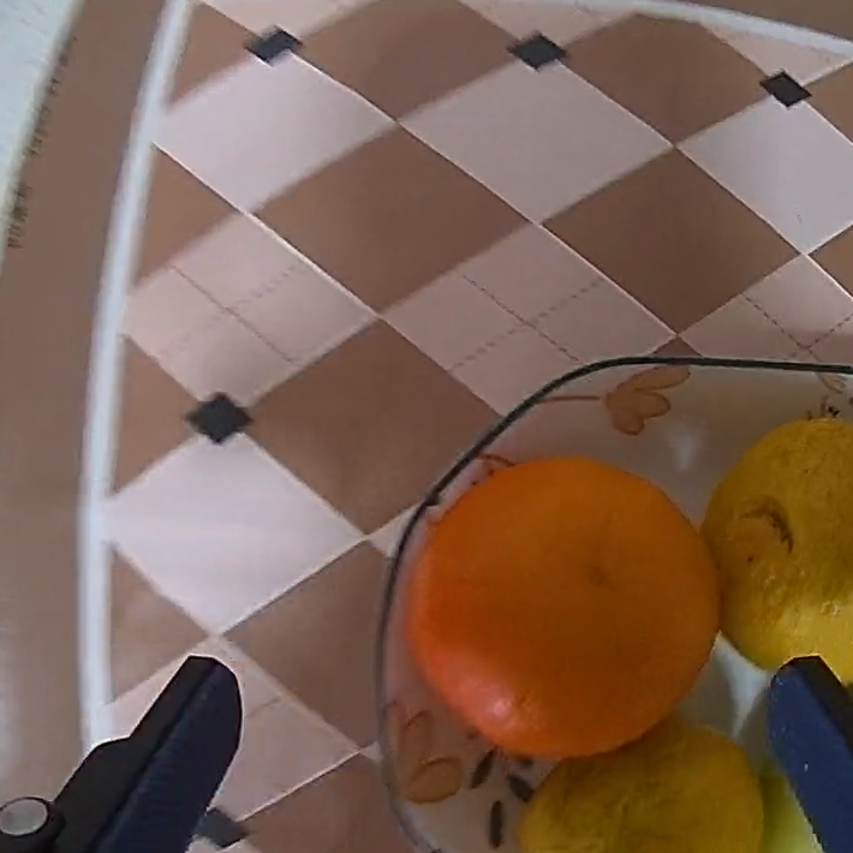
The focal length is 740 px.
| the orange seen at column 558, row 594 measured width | 5.9 centimeters |
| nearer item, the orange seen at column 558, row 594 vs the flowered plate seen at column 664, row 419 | The orange |
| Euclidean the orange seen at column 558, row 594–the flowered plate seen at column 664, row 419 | 6.5 centimeters |
